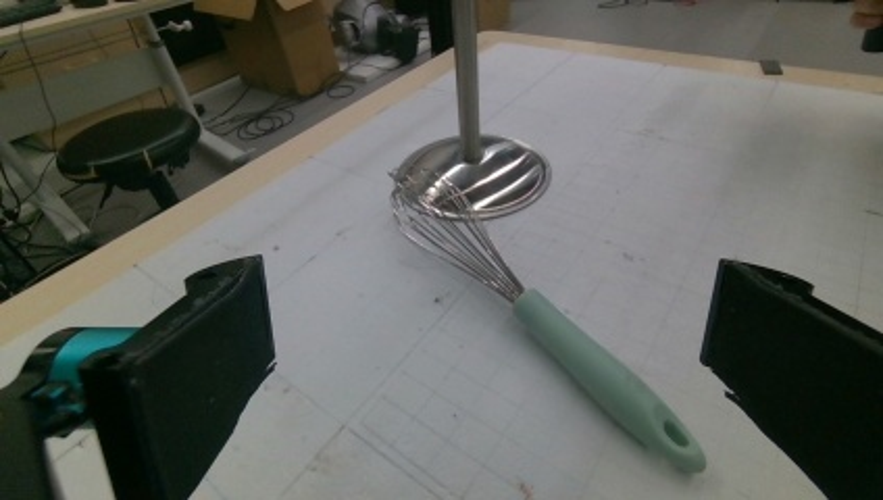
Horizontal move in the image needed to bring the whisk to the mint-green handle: right.
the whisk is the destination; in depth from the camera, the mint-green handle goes farther
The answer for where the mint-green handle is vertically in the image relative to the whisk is down.
